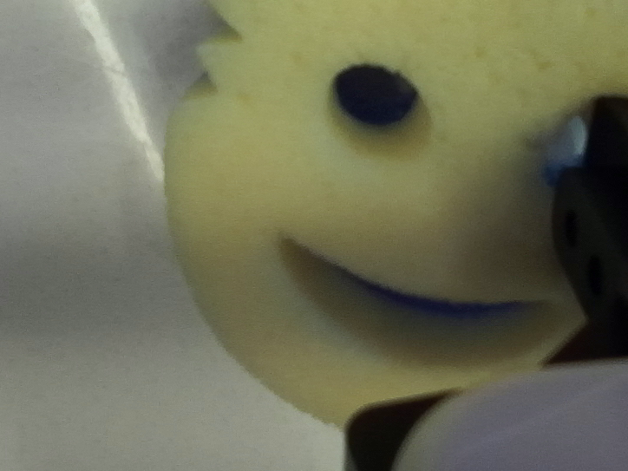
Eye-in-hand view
estimated depth of the surface at <459, 36>: 14.4 centimeters.
3D distance between the surface at <459, 36> and the surface at <297, 419>: 12.5 centimeters.
depth order the surface at <598, 187> vs the surface at <20, 422> - farther: The surface at <20, 422>.
the surface at <120, 11> camera distance: 18.6 centimeters.
real distance the surface at <379, 149> to the surface at <120, 11>: 6.8 centimeters.
the surface at <195, 389> to the surface at <20, 422> straight line: 4.6 centimeters.
